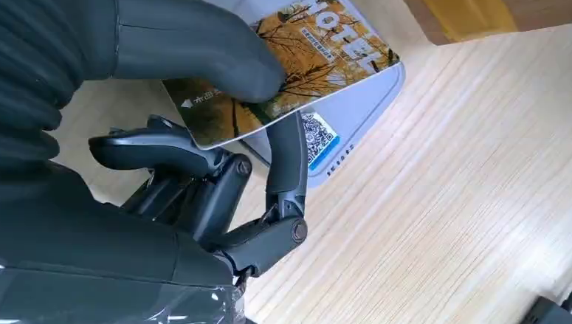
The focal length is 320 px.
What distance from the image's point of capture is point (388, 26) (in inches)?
7.63

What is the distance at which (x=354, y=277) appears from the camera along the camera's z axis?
223 millimetres

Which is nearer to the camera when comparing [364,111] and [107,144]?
[107,144]

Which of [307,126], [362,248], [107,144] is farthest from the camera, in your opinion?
[362,248]

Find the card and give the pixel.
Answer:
[301,54]

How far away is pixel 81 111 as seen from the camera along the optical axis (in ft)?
0.547

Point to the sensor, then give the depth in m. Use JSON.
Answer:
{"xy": [349, 125], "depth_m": 0.172}

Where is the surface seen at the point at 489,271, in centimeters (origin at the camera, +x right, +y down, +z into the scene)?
(16.1, 8.7, 25.4)

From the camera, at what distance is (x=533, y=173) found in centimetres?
24.3

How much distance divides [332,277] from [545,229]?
18.3 centimetres

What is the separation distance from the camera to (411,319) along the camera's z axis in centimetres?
24.4

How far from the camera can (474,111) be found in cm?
21.8

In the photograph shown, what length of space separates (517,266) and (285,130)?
0.812 feet

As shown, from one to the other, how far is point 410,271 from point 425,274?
0.044ft

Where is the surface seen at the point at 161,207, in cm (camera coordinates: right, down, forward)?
(-5.2, 1.9, 13.1)

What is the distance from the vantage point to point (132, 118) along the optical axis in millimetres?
173

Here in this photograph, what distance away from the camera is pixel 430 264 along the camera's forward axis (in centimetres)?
23.7

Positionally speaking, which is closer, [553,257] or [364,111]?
[364,111]

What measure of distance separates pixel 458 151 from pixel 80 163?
9.36 inches
